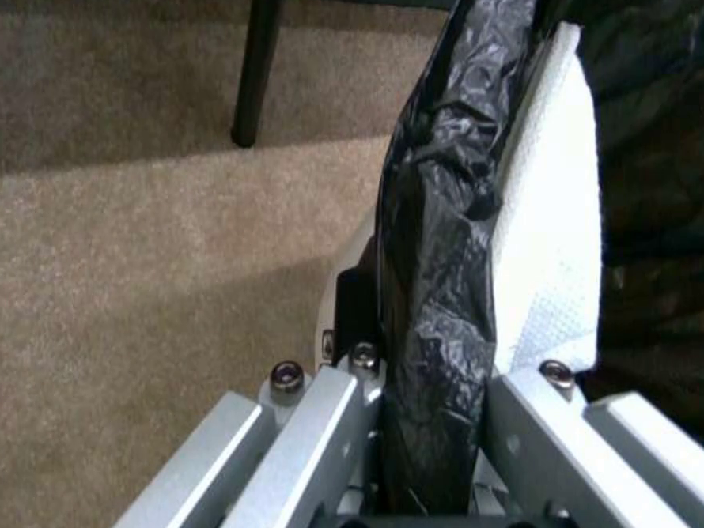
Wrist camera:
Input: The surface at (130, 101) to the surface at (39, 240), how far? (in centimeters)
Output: 13.2
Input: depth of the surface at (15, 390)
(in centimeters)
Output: 30.6
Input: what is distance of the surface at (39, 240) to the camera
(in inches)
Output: 13.2
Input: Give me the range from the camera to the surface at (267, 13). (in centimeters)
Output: 29.8
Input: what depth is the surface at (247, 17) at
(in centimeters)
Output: 46.9
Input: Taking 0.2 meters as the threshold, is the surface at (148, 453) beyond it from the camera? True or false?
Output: true
